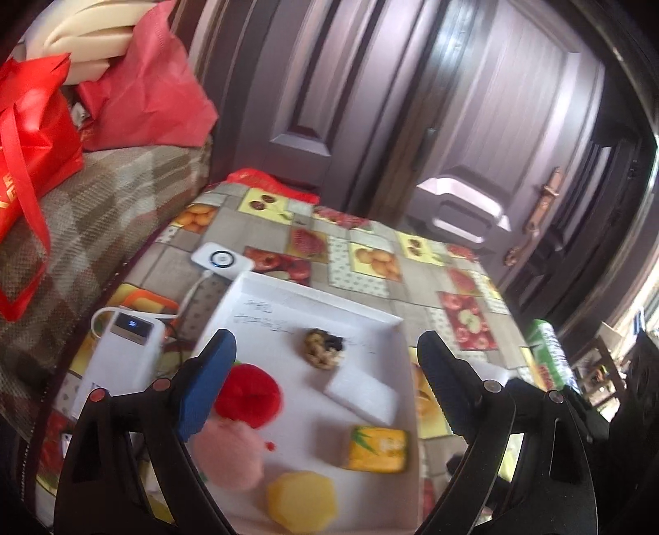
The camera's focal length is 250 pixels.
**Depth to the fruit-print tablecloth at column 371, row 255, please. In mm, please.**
553

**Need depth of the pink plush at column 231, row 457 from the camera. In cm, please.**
15.1

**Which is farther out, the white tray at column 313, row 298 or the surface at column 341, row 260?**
surface at column 341, row 260

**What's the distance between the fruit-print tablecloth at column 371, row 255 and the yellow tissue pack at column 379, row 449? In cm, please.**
40.8

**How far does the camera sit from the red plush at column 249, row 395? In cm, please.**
20.6

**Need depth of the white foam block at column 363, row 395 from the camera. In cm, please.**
27.0

